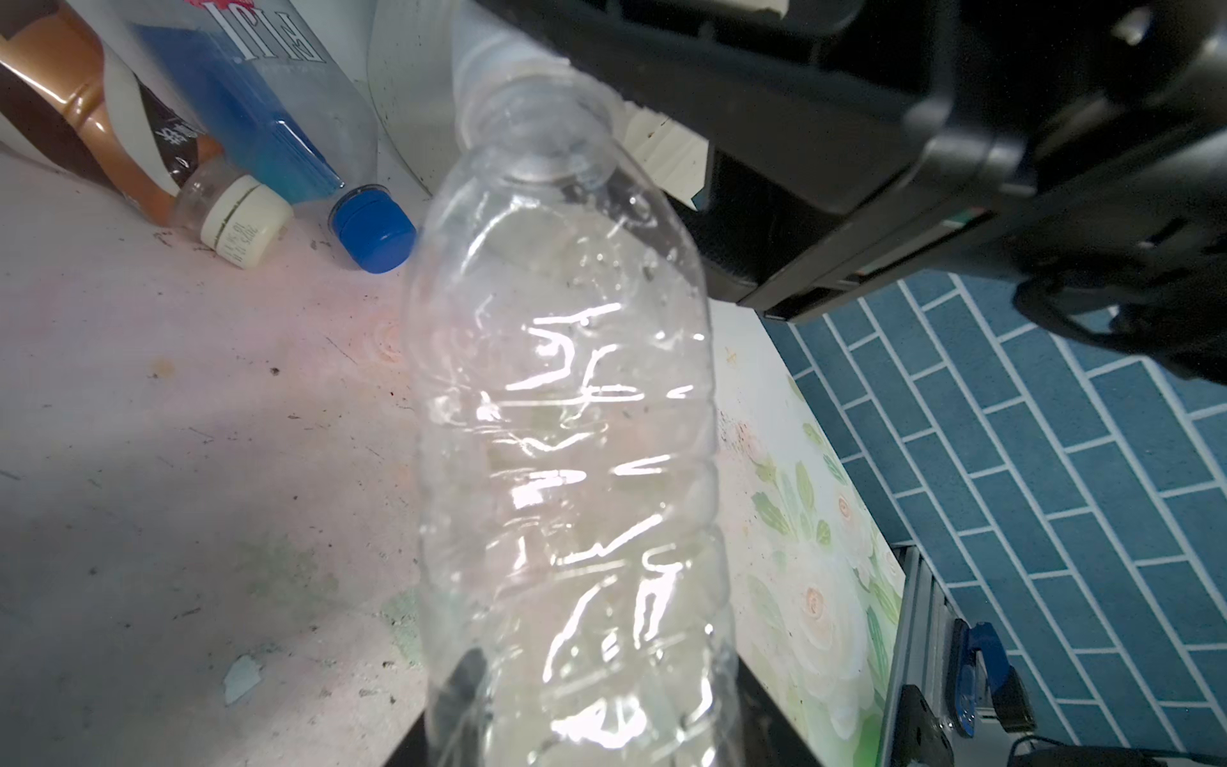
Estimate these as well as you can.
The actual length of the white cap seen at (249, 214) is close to 3.1cm.
